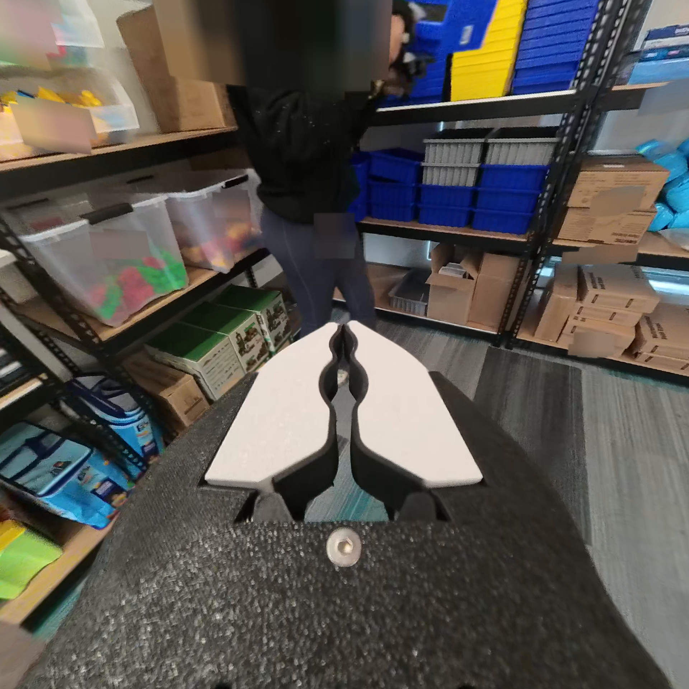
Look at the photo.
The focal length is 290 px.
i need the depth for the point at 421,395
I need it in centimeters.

Around 8.6 cm.

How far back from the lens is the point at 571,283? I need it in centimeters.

Its depth is about 148.8 cm.

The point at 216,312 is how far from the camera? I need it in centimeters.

I'd say 145.9 cm.

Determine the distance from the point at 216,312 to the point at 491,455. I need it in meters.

Straight line: 1.558 m.

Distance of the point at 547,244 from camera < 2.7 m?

Yes

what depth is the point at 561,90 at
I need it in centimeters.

I'd estimate 107.6 cm.

